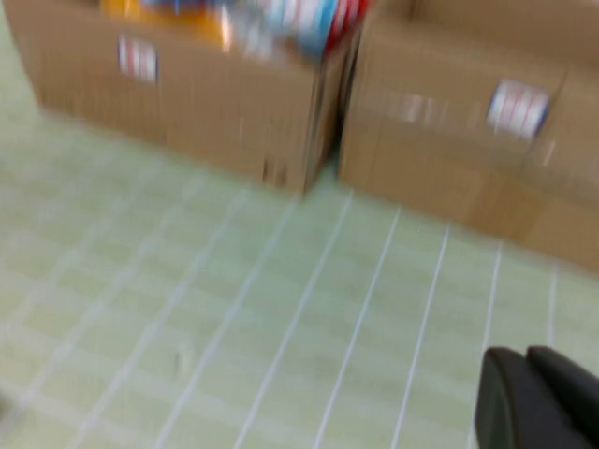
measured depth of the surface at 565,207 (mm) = 473
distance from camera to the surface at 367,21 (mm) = 432
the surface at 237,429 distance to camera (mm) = 377
